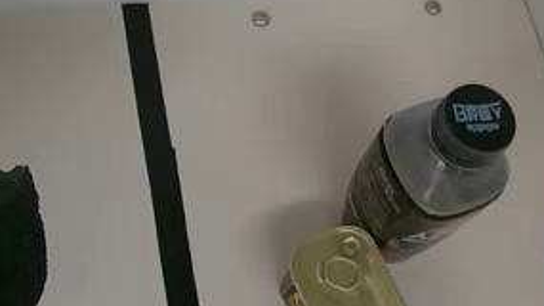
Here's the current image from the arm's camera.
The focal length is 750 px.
Q1. Would placing the bottle located at (x=434, y=167) require more free space than placing the black cap located at (x=472, y=121)?
A1. yes

Q2. At the same range, which of the bottle located at (x=434, y=167) or the black cap located at (x=472, y=121) would return fewer points to a depth camera?
A2. the black cap

